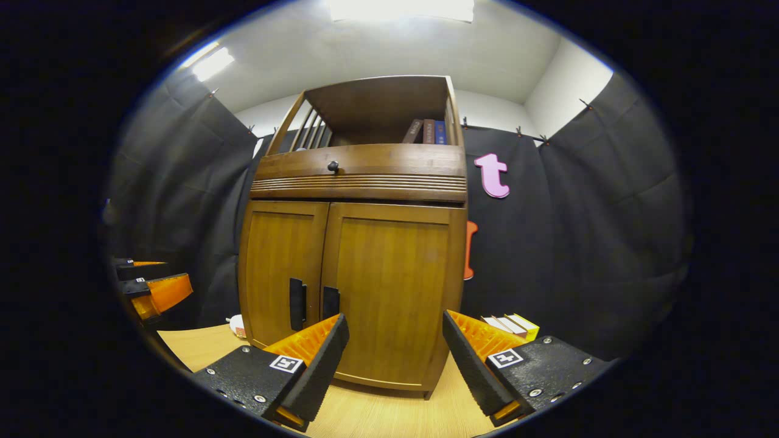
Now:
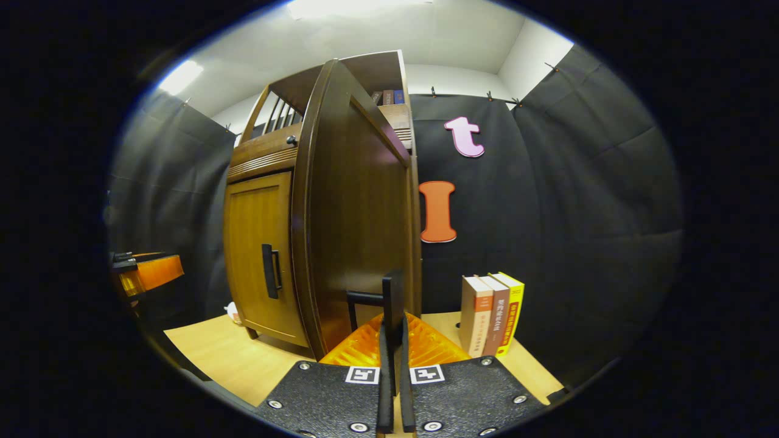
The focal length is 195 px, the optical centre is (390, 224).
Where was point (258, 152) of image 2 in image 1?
[291, 171]
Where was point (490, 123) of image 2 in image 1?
[517, 161]
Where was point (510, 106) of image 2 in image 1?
[537, 143]
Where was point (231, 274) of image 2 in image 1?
[244, 294]
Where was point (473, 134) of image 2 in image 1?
[501, 173]
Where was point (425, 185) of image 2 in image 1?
hidden
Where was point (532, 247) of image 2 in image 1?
[542, 289]
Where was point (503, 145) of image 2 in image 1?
[527, 186]
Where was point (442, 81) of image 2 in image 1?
[471, 109]
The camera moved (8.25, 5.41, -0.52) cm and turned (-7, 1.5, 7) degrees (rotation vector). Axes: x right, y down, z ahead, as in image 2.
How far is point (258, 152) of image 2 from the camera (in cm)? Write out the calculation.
Match in image 1: (291, 171)
Lens distortion: too large to triangulate
Depth by eye: about 42.9 cm
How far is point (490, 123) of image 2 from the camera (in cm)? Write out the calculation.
Match in image 1: (517, 161)
Lens distortion: too large to triangulate
Depth by eye: about 86.1 cm
